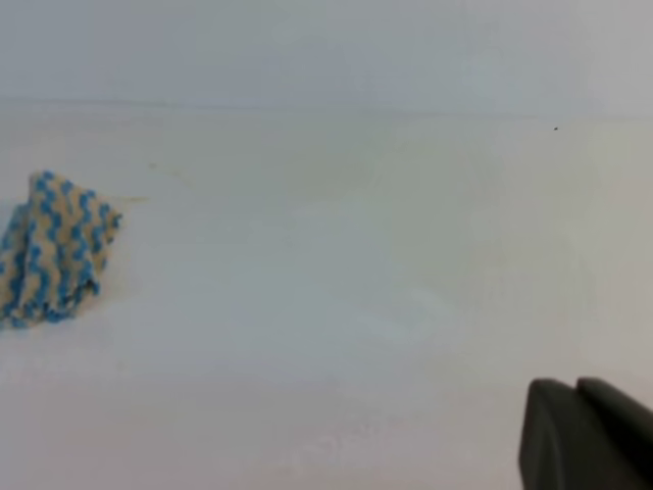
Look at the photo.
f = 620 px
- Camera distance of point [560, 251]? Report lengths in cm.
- Roughly 44.9 centimetres.
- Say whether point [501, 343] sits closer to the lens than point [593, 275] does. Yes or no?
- Yes.
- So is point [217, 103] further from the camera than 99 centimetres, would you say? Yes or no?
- No.
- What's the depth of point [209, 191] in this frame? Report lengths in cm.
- Approximately 46.7 centimetres.
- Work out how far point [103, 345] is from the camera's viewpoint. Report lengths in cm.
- Depth: 34.2 centimetres.
